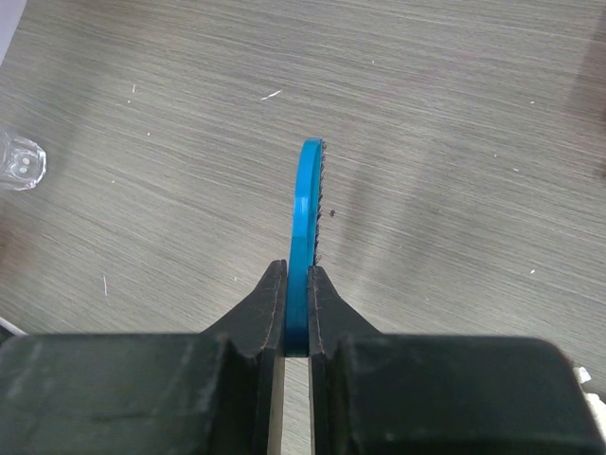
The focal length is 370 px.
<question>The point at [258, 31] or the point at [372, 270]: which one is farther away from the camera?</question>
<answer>The point at [258, 31]</answer>
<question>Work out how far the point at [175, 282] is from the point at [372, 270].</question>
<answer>21.5 centimetres</answer>
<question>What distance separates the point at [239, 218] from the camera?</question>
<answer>39.6 centimetres</answer>
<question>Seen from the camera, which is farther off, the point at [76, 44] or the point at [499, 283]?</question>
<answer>The point at [76, 44]</answer>
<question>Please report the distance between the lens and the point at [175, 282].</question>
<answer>40.8 centimetres</answer>
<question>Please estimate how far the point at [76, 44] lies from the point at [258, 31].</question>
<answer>26.7 centimetres</answer>
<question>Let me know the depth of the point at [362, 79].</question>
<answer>37.7 centimetres</answer>
